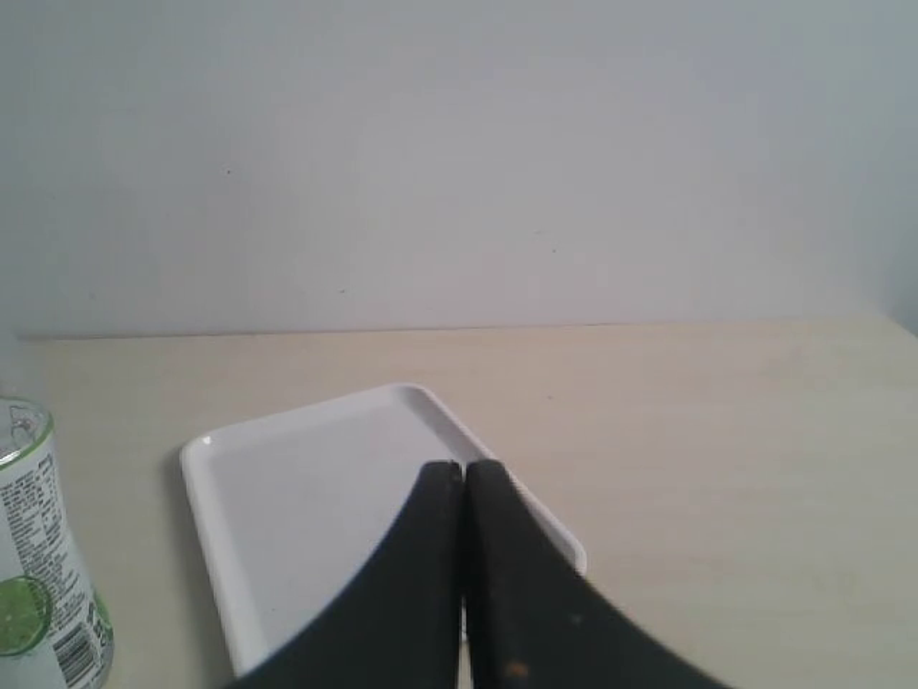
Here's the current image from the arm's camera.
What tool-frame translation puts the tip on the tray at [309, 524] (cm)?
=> left by 9.0, down by 20.1 and forward by 26.8
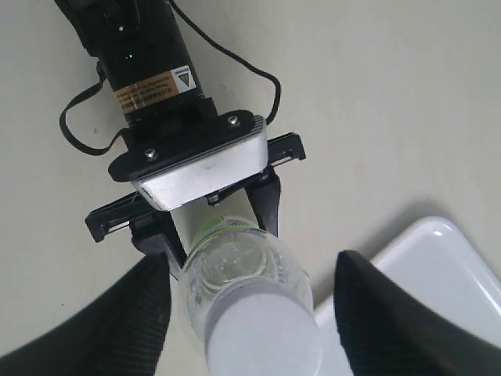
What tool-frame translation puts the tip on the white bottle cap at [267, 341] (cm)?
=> right by 0.4, down by 2.3 and back by 0.1
